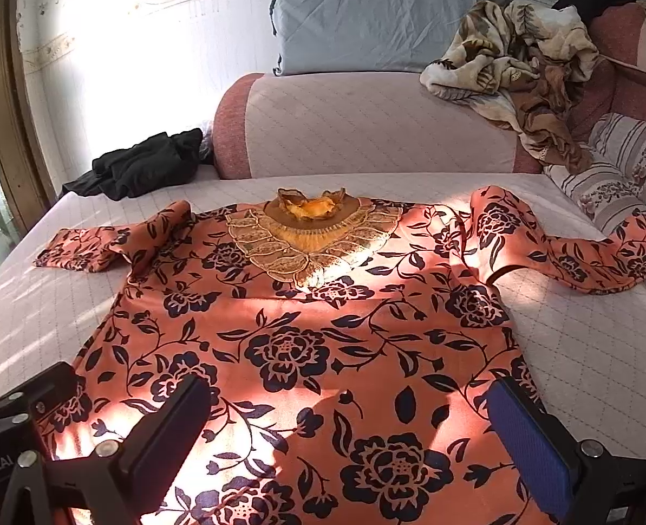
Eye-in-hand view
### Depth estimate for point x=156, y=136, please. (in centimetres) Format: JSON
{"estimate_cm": 67.6}

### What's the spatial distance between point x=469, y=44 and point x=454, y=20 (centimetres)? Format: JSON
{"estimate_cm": 12.7}

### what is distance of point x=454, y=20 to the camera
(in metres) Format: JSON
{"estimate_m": 0.635}

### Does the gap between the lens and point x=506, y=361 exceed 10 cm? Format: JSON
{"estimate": true}

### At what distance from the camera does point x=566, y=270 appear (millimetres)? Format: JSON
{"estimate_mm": 353}

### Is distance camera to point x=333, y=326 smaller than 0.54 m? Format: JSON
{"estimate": true}

